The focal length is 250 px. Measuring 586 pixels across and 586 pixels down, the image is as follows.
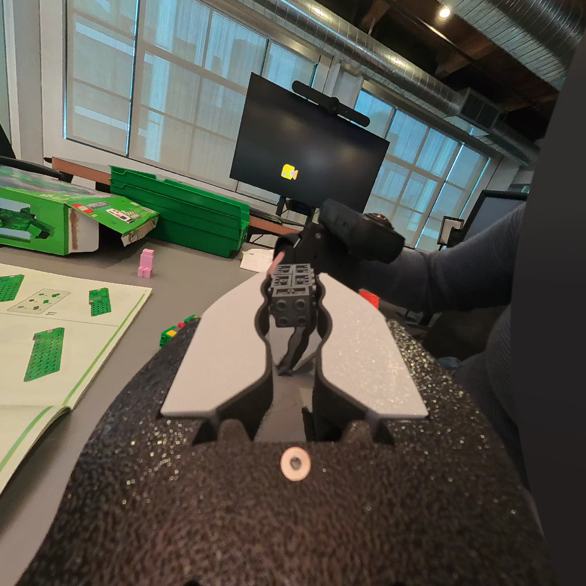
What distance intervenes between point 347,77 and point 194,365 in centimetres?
465.0

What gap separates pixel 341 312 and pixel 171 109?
14.731 feet

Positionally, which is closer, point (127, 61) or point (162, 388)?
point (162, 388)

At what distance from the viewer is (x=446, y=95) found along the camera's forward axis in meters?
3.39

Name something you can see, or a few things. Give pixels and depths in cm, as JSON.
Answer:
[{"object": "dark grey block assembly", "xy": [291, 296], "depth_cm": 10.7}]

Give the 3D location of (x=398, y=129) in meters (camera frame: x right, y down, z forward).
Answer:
(1.816, -2.802, 4.222)

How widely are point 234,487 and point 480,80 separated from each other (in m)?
5.22

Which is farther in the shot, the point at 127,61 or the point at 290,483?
the point at 127,61

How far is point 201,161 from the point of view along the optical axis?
3.70 m

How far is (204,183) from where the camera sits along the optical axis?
149.55 inches

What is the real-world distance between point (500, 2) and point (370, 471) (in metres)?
3.37

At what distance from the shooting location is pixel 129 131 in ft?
11.08

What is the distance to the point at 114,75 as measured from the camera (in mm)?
3136

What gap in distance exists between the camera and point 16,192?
31.3 centimetres

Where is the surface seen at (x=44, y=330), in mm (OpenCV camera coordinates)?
(-216, 33, 213)

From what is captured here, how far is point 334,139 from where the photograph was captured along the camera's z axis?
2.75 m

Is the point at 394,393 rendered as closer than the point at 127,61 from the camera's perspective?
Yes

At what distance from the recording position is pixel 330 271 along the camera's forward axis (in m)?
0.25
